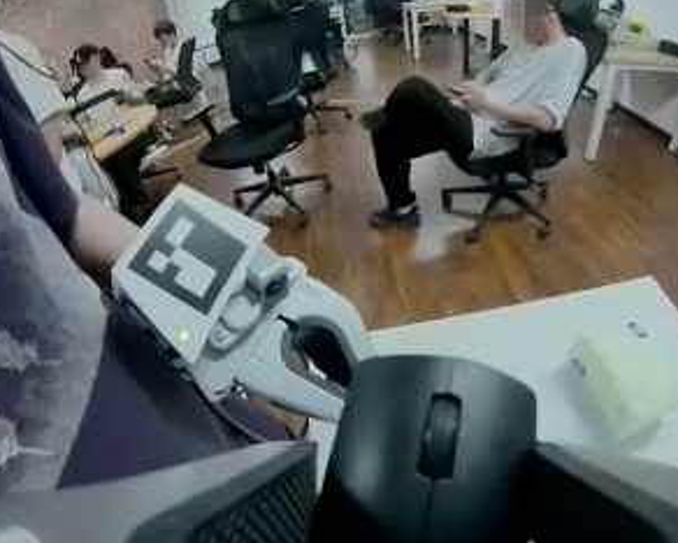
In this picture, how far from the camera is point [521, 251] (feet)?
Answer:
5.5 ft
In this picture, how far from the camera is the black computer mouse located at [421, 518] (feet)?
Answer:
0.3 ft
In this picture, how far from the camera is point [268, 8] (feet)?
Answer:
5.9 ft
